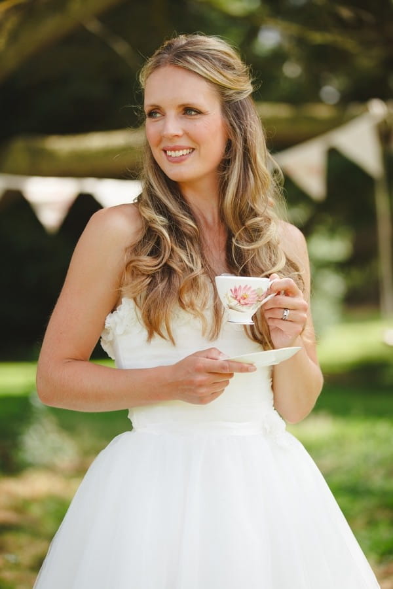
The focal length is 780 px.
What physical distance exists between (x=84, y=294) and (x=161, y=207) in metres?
0.35

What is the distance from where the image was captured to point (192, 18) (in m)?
8.73

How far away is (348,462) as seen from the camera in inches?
251

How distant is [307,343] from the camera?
7.47ft

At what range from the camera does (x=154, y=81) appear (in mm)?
2145

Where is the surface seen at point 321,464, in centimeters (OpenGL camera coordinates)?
(101, -137, -632)

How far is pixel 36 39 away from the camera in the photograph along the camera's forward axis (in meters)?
4.97

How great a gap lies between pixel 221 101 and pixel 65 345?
2.64 feet

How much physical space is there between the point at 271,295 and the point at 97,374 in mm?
496

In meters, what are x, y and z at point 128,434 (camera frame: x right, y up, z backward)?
(-0.19, -0.38, -2.14)

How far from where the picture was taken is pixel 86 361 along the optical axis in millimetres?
2086

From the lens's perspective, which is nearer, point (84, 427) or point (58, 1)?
point (58, 1)

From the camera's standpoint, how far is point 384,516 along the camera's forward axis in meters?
5.10

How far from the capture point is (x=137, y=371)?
6.61 feet

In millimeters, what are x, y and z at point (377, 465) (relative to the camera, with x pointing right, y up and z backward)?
(1457, -1378, -6305)

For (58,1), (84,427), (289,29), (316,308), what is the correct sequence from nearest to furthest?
(58,1) → (289,29) → (84,427) → (316,308)

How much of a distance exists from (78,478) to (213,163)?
4.35m

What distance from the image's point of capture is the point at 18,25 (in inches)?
190

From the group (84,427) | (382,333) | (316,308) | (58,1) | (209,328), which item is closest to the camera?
(209,328)

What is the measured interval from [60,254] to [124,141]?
6.22m

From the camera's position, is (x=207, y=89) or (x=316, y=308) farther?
(x=316, y=308)

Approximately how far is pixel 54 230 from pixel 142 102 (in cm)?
344

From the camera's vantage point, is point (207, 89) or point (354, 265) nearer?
point (207, 89)
